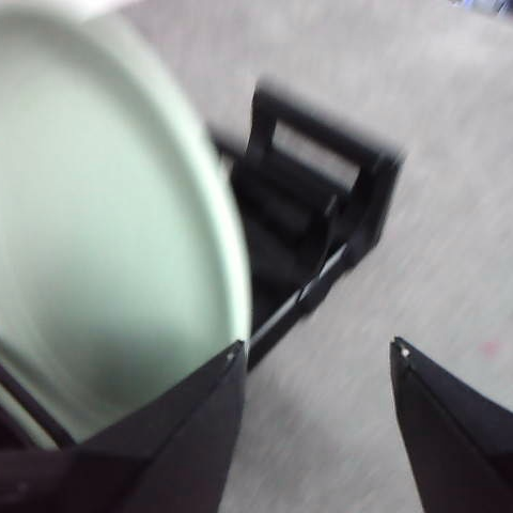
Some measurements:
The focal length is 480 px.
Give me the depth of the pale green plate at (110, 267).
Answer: 20.4 centimeters
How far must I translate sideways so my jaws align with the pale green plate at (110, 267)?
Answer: left by 8.7 centimeters
